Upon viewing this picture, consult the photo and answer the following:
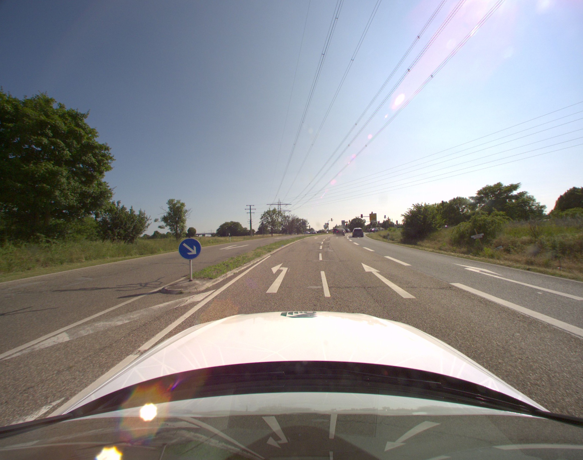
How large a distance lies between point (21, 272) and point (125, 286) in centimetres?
740

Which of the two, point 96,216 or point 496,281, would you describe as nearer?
point 496,281

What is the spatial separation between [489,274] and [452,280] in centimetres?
184

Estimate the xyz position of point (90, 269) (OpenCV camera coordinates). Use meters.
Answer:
(-8.84, 1.74, 9.42)

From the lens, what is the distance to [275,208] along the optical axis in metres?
55.0

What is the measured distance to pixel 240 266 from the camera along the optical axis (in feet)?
29.0

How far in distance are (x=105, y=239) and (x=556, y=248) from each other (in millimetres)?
26244

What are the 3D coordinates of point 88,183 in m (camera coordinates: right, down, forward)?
(-12.64, -2.75, 13.33)

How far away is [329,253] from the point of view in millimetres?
13733

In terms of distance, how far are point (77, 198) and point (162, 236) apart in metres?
11.1

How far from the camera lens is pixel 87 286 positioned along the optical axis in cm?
635

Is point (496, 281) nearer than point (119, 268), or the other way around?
point (496, 281)

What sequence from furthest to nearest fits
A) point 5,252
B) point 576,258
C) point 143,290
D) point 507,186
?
point 507,186, point 5,252, point 576,258, point 143,290

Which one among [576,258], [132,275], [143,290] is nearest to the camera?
[143,290]

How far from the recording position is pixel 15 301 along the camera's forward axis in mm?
4993

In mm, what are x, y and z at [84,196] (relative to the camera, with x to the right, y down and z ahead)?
(-12440, -1898, 12856)

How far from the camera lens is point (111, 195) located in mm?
13900

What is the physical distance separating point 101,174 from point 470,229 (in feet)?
83.8

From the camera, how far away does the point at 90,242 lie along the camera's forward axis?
1488cm

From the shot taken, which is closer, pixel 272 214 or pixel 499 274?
pixel 499 274

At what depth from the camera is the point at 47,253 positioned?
37.8ft

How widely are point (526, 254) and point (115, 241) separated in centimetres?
2564

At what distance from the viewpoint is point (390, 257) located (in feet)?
37.0
